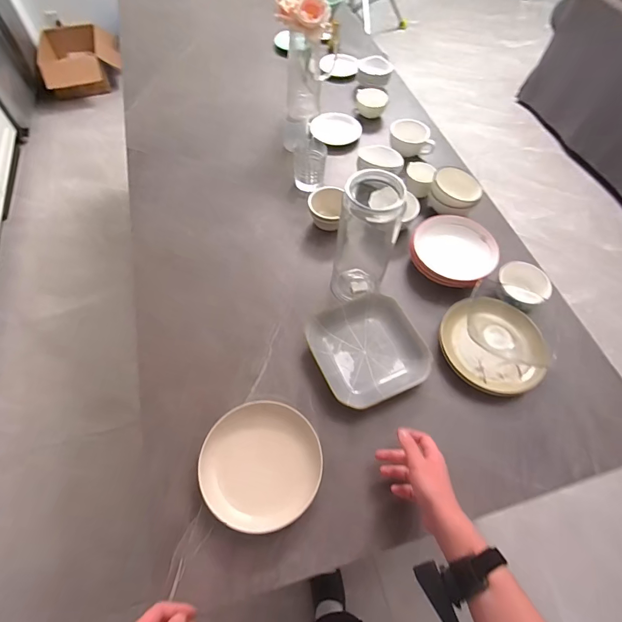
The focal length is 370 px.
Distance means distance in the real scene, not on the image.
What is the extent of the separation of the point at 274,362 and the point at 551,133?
246.7cm

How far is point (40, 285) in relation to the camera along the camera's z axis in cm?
195.1

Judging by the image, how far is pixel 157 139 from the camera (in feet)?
3.396

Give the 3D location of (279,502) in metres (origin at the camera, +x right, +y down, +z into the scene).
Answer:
(-0.048, 0.291, 0.572)

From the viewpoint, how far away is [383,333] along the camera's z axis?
2.428 ft

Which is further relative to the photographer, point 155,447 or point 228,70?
point 228,70

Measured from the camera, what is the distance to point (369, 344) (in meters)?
0.734

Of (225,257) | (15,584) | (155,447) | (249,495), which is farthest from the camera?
(15,584)

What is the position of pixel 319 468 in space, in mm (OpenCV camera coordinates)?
(14, 249, 593)

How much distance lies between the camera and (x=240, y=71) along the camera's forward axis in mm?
1227

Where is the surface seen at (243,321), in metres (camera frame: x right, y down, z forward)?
(-0.138, 0.022, 0.763)

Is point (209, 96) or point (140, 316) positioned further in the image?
point (209, 96)

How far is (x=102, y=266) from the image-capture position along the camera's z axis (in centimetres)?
210.3

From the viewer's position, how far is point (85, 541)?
139.0cm

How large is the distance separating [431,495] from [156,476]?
1.429ft

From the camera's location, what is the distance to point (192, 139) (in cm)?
105.2

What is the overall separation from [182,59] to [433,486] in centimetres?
144.2

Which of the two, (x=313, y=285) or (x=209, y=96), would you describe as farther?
(x=209, y=96)

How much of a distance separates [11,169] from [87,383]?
54.14 inches

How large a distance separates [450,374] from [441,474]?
0.725 feet

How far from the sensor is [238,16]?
54.85 inches

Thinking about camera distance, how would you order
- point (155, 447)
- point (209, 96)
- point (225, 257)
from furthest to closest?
point (209, 96)
point (225, 257)
point (155, 447)

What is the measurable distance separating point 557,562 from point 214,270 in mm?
1491
